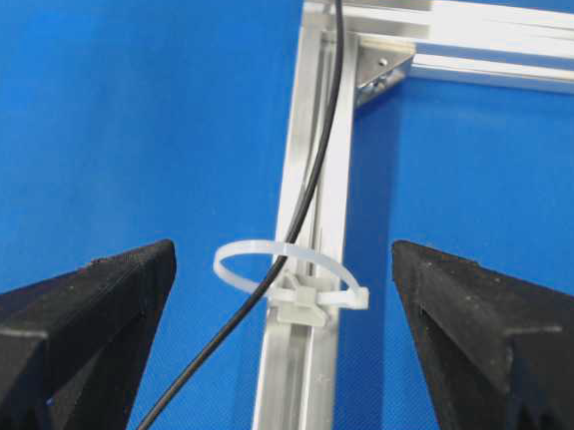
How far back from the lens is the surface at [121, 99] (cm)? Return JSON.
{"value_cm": 32.5}
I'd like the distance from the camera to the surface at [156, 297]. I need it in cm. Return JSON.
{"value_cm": 13.8}
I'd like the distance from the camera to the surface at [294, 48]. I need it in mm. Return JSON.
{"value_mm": 345}
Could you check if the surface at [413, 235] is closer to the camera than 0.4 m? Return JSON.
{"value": true}
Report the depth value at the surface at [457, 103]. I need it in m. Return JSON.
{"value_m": 0.332}
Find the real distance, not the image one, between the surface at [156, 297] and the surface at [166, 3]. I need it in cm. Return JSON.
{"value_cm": 25.6}
